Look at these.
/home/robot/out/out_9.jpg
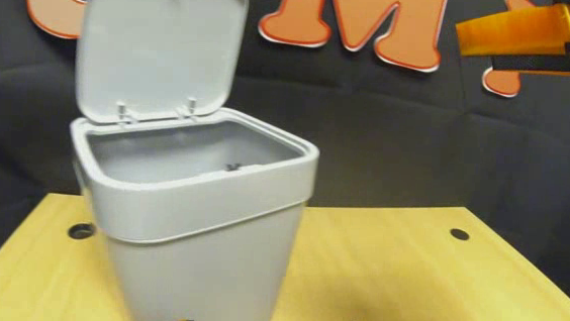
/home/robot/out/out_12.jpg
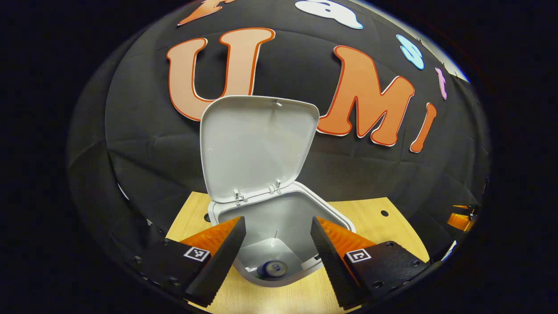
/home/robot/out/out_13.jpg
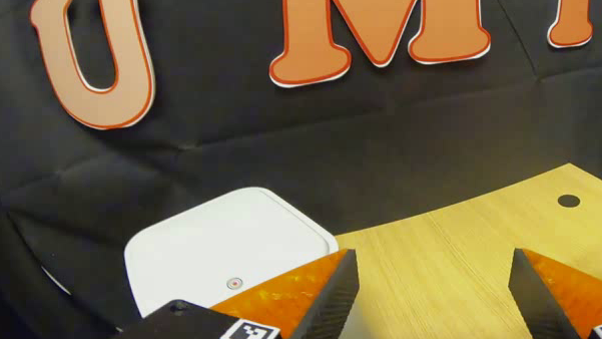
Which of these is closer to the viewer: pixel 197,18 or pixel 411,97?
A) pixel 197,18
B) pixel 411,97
A
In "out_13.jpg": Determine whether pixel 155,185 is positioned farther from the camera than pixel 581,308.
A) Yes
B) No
A
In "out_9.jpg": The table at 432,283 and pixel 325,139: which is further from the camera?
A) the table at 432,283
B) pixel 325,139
B
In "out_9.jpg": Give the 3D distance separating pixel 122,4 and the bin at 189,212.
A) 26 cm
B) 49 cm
A
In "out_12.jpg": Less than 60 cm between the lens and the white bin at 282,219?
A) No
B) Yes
B
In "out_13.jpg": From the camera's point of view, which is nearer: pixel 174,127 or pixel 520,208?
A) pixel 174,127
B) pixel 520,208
A
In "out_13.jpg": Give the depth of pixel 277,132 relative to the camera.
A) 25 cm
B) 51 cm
B
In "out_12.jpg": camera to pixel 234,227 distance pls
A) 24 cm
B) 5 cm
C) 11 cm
C
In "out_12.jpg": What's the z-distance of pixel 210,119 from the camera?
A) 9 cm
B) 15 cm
B
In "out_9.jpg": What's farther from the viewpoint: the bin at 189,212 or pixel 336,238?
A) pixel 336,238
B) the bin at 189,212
A
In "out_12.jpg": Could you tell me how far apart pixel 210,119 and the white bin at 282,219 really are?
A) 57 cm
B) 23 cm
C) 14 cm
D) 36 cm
D
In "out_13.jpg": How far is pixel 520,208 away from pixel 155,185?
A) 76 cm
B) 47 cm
A
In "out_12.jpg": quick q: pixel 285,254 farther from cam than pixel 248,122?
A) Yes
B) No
A
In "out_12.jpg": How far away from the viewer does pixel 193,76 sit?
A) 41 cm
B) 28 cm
B
